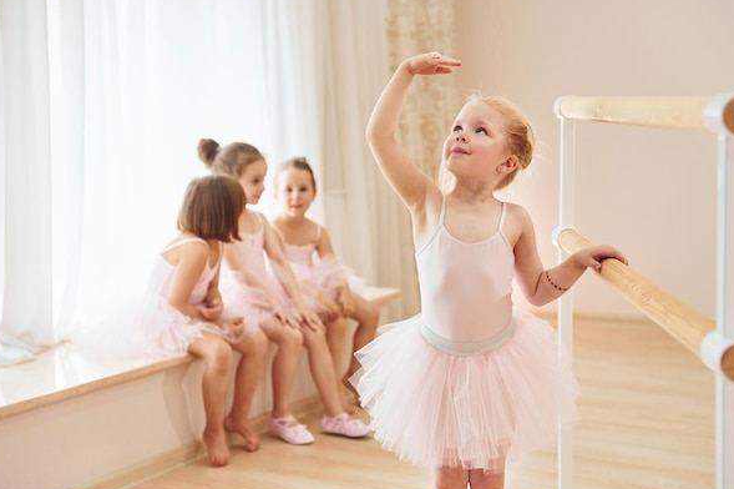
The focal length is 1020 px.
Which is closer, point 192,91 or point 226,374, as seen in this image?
point 226,374

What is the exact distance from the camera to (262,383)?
3.25 metres

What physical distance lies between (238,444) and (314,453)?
0.26 metres

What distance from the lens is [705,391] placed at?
3480 mm

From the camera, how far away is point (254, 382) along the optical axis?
304 centimetres

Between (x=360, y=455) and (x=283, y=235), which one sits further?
(x=283, y=235)

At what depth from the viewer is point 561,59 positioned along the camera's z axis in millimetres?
4698

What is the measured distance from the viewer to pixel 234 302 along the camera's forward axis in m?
3.15

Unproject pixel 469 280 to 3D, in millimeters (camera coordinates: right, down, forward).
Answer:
(189, 66, 1880)

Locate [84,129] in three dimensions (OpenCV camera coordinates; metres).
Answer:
(-0.84, -0.34, 3.03)

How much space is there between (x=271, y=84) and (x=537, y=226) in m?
1.68

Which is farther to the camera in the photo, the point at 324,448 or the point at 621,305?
the point at 621,305

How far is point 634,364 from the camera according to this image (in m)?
3.90

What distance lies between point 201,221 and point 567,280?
1.34 metres

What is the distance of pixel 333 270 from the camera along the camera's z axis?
3479 mm

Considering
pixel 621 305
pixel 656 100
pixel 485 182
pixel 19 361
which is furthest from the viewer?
pixel 621 305

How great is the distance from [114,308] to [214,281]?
0.99ft

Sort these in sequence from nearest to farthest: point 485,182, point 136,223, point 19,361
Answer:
point 485,182 → point 19,361 → point 136,223

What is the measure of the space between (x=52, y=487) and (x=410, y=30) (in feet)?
8.45

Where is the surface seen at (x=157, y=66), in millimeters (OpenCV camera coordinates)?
(-689, -585, 3357)

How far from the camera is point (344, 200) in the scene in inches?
160

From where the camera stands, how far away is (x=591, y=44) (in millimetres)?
4623

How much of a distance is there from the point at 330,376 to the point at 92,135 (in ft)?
3.44
